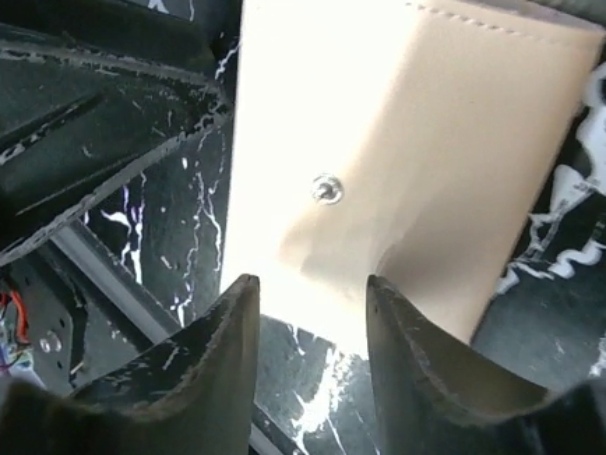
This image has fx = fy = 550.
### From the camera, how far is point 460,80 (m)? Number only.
0.115

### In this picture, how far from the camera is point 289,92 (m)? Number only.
0.129

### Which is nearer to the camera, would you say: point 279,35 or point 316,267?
point 279,35

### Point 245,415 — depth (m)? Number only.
0.121

